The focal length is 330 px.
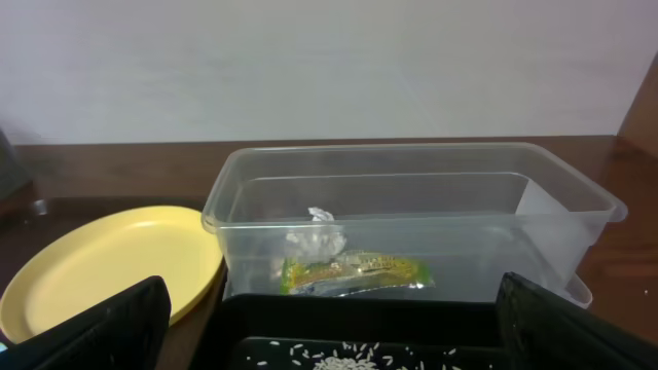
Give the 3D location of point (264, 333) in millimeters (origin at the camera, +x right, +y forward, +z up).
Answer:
(-49, 267, -121)

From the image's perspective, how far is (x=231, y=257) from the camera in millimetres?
269

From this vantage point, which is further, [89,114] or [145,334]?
[89,114]

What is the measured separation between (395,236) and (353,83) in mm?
384

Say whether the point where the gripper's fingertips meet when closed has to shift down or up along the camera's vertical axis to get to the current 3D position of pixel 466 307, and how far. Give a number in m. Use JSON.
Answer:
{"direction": "down", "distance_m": 0.057}

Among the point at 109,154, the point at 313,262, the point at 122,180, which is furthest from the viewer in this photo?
the point at 109,154

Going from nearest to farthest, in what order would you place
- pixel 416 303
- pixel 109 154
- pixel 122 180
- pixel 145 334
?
pixel 145 334 → pixel 416 303 → pixel 122 180 → pixel 109 154

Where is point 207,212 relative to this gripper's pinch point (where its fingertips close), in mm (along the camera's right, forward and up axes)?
(-89, 156, 13)

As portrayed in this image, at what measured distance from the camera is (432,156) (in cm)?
34.8

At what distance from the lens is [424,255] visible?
270mm

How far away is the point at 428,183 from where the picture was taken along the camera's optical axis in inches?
14.33

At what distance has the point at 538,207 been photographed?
331mm

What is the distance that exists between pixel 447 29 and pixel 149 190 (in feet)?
1.706

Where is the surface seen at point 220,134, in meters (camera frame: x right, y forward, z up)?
(-0.196, 0.620, 0.092)

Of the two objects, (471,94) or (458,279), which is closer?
(458,279)

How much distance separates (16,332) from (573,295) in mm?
464

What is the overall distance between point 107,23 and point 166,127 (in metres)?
0.183

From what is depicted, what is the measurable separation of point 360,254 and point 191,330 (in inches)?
6.03

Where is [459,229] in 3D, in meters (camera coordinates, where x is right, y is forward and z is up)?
(0.100, 0.249, -0.034)

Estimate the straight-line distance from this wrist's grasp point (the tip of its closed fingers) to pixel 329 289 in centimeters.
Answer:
19.1

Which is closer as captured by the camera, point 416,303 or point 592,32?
point 416,303

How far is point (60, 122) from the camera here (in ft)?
1.984

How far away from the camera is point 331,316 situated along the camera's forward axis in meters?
0.257

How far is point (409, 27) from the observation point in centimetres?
52.9

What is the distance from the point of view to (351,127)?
61.8 centimetres

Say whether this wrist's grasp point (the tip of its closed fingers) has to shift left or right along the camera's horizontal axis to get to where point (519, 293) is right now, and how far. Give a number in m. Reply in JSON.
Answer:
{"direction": "right", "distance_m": 0.051}

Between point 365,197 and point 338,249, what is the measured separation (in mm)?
116
